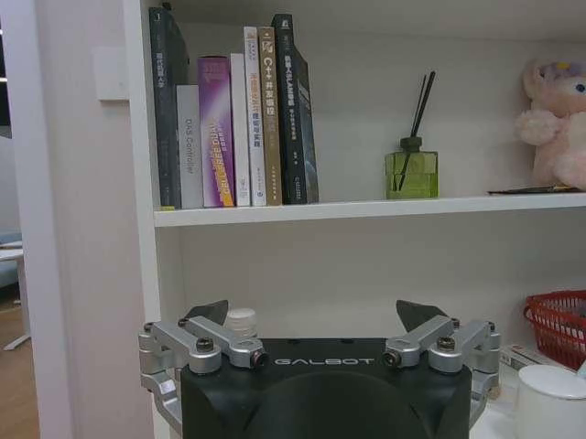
Input: Find the depth of the surface at (80, 260). (Unit: inches)
Output: 25.0 inches
Input: Point to the green reed diffuser, then give the depth in inches.
Output: (411, 172), 27.2 inches
Input: what is distance between the surface at (228, 98) and the surface at (234, 158)
(Unit: inches)
Output: 3.2 inches
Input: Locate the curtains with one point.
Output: can't see any curtains
